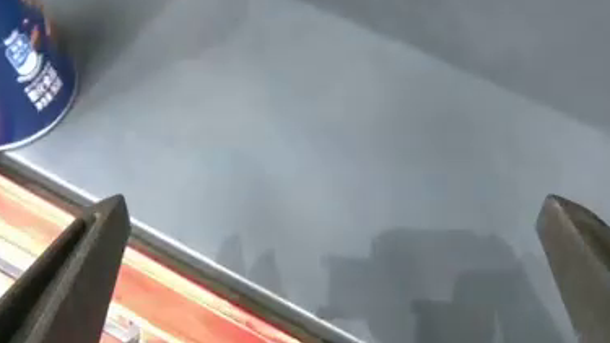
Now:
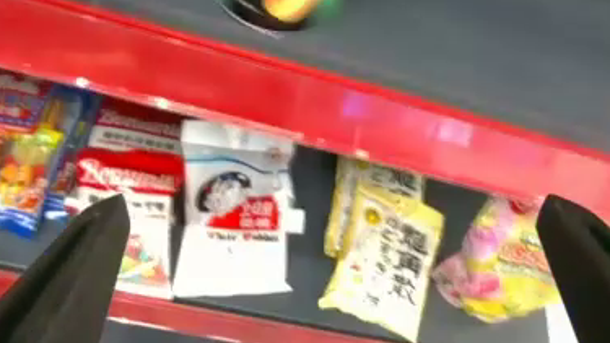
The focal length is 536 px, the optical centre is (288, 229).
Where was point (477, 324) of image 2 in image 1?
out of view
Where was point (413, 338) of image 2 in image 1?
out of view
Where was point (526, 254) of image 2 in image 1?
out of view
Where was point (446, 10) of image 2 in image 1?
out of view
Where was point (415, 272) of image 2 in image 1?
out of view
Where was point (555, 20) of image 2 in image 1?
out of view
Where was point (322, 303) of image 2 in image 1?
out of view
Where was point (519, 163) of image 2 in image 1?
out of view
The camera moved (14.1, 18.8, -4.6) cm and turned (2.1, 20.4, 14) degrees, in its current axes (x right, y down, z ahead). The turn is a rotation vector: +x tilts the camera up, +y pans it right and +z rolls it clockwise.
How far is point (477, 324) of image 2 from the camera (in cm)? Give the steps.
Same point in image 1: out of view, so can't triangulate
Depth ~ 71.7 cm
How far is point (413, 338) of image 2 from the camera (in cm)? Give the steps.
Same point in image 1: out of view, so can't triangulate
Depth ~ 67.6 cm
